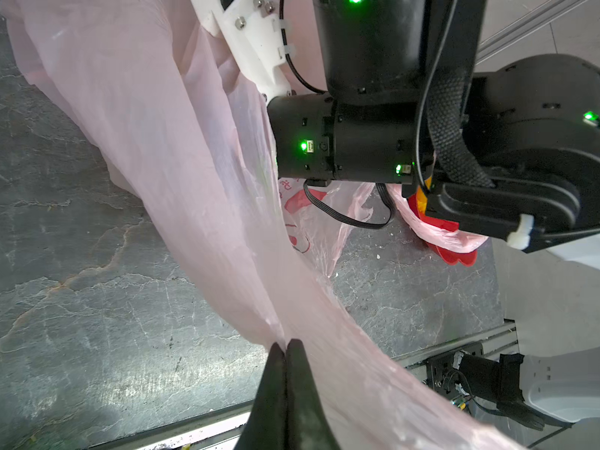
The spot at (32,212) is it farther from camera than the spot at (281,361)?
[A] Yes
[B] No
Answer:
[A] Yes
Range to the spot at (586,409)?
[A] 199 mm
[B] 114 mm
[C] 347 mm
Answer:
[C] 347 mm
Range to the spot at (461,31)?
[A] 61 mm
[B] 100 mm
[C] 262 mm
[D] 162 mm
Answer:
[B] 100 mm
distance camera the spot at (423,206)
[A] 305 mm
[B] 149 mm
Answer:
[B] 149 mm
Is it more than 80 mm from the camera to the spot at (371,54)?
[A] Yes
[B] No
Answer:
[A] Yes
Estimate how far from the lens the spot at (50,383) is.
[A] 71 mm
[B] 119 mm
[C] 198 mm
[D] 332 mm
Answer:
[C] 198 mm
